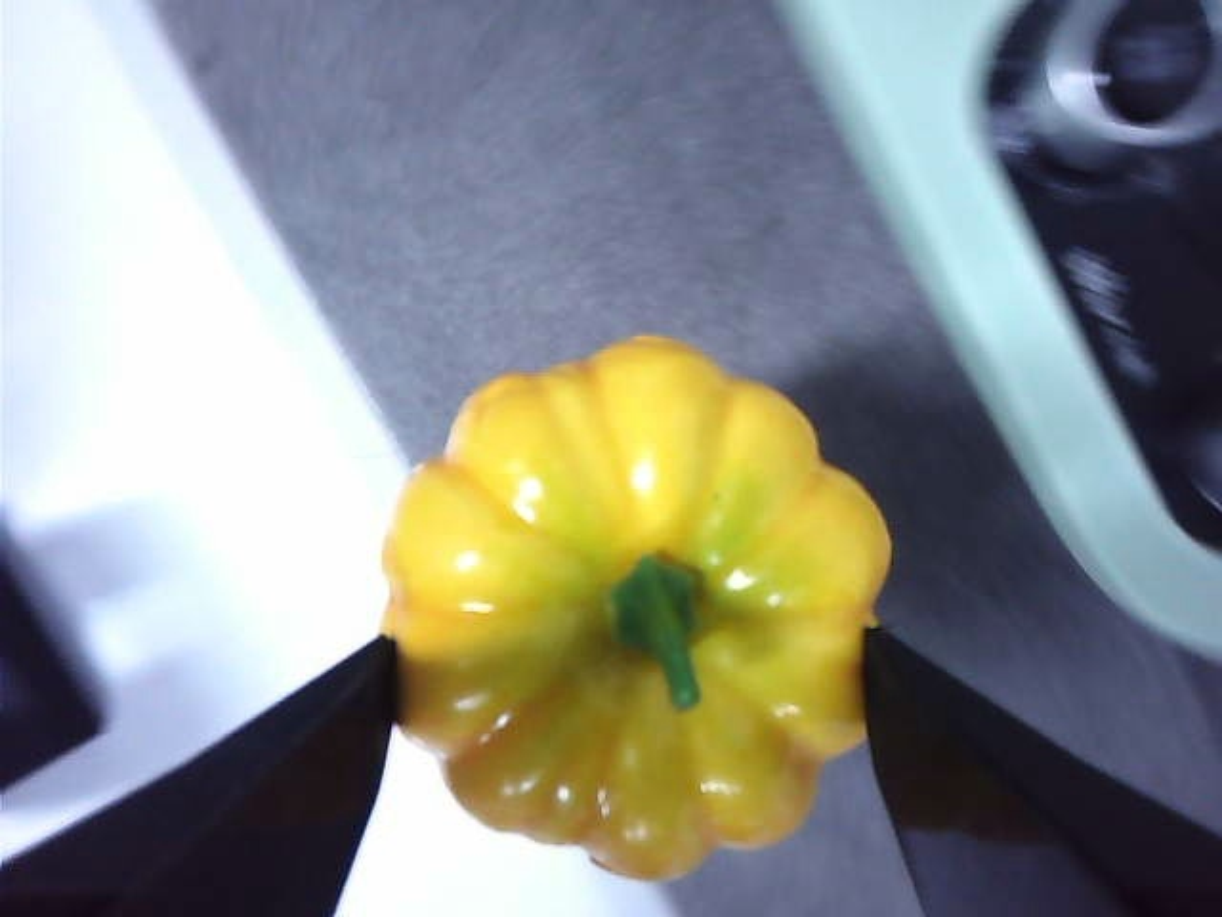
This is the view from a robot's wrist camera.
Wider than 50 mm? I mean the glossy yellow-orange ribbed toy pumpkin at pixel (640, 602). yep
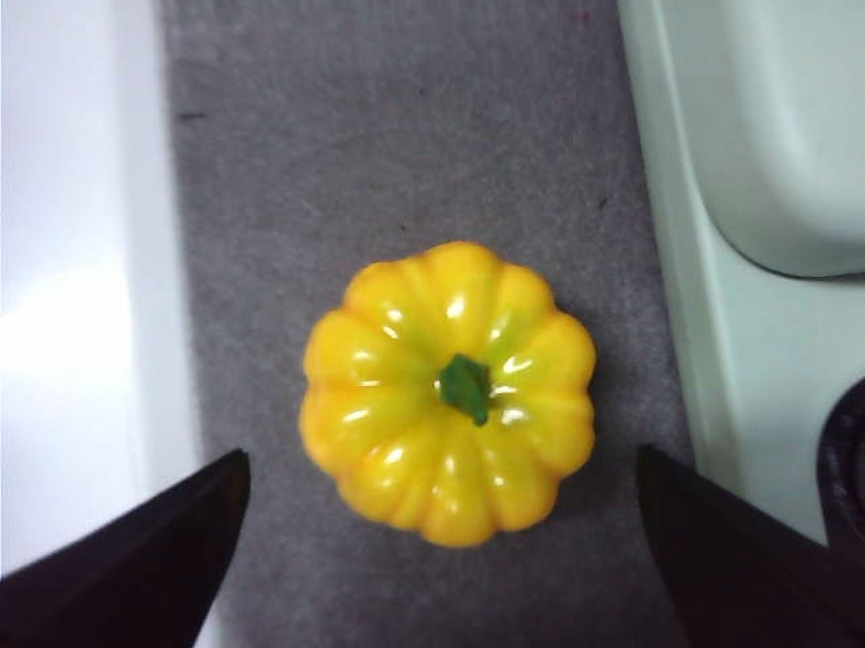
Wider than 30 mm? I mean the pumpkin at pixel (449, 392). yep
